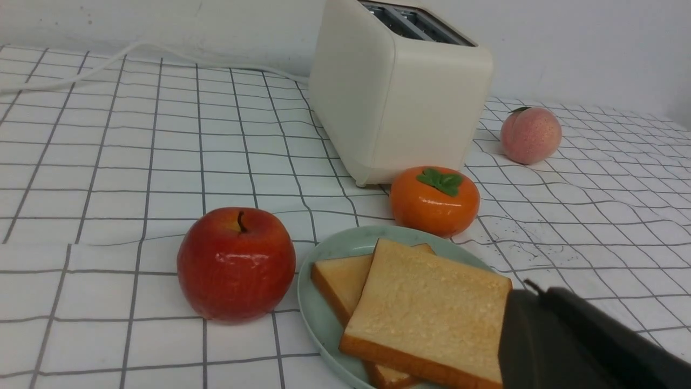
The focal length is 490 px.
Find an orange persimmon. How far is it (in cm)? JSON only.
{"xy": [434, 199], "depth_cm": 45.1}
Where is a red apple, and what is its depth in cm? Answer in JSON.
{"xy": [236, 264], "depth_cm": 30.5}
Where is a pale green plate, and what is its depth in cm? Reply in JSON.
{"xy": [324, 254], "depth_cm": 41.1}
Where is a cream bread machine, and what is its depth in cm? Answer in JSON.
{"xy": [399, 97], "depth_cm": 44.9}
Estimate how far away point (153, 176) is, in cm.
46.7
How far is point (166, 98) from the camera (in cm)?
61.2
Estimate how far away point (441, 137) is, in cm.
48.9
